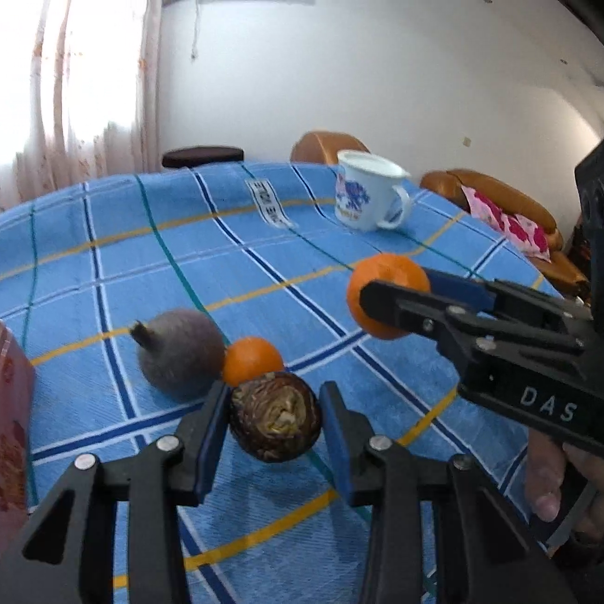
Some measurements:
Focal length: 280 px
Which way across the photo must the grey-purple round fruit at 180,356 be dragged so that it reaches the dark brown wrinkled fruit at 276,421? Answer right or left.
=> right
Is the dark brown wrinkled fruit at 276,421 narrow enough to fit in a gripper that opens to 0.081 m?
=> yep
